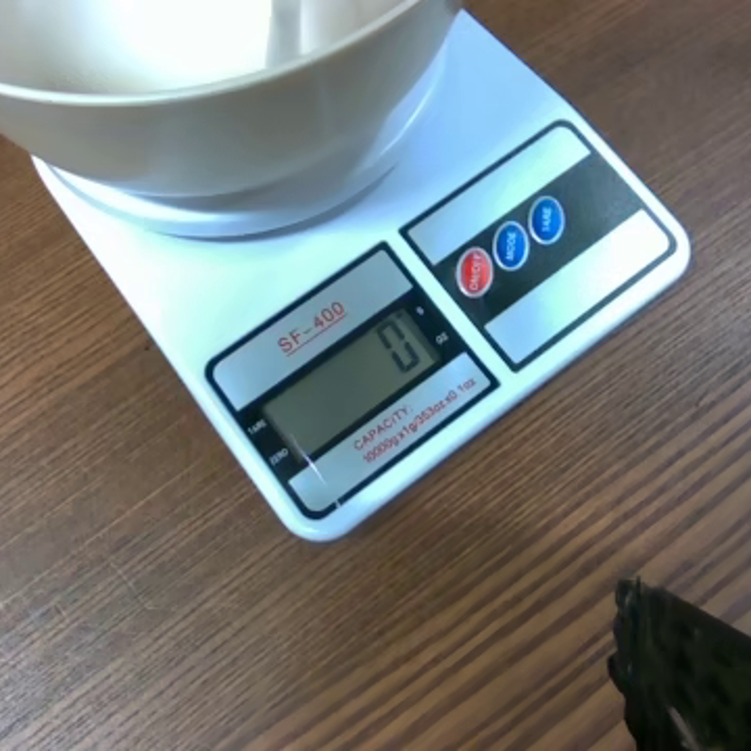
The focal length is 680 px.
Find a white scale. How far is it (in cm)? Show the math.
Position in the image: (359, 330)
Opposite edges: (170, 362), (550, 90)
Apparent span = √((550 − 170)² + (362 − 90)²) = 467 px
True span ≈ 15.0 cm
Distance = focal length × true span / apparent span = 680 × 15.0 / 467 = 21.8 cm
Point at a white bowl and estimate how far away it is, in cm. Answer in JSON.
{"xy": [220, 136], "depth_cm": 14.4}
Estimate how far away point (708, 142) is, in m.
0.24
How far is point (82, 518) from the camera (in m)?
0.21
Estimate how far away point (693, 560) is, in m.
0.20
